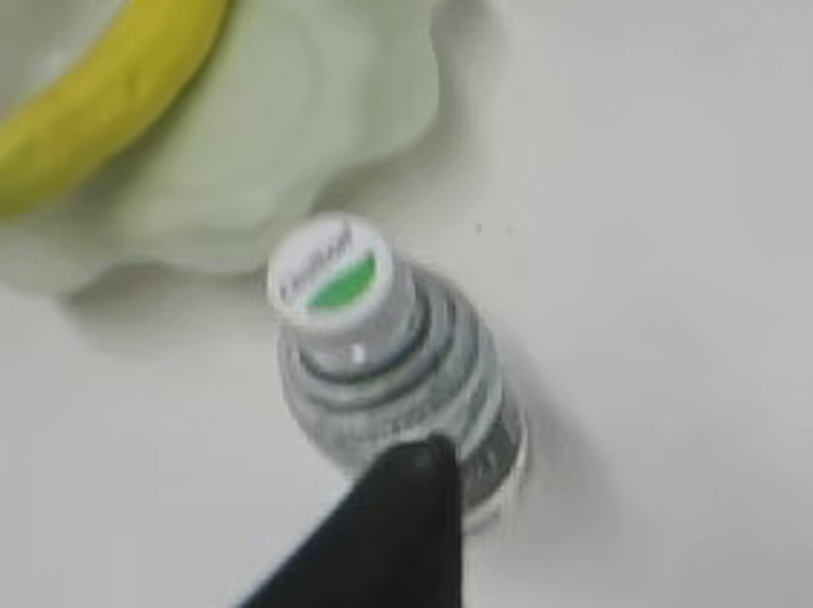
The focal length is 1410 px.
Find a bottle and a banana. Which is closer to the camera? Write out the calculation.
Bottle: at (384, 350), depth: about 35.4 cm
Banana: at (116, 90), depth: about 51.8 cm
Compare the depths: 35.4 < 51.8
Answer: bottle
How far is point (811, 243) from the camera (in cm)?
52.1
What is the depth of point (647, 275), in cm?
51.9
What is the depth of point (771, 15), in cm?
56.6
